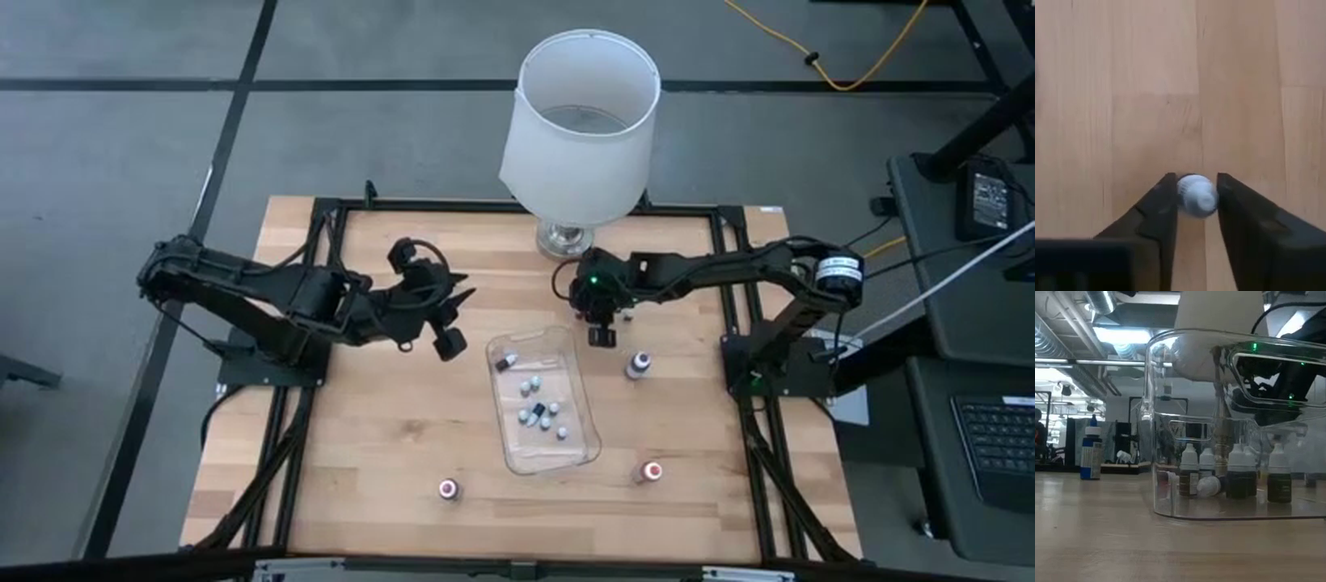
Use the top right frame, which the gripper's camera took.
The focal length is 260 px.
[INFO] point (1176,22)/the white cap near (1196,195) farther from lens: point (1176,22)
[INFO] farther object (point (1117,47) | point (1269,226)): point (1117,47)
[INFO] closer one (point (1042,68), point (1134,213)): point (1134,213)
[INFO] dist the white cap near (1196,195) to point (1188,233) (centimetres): 4.8
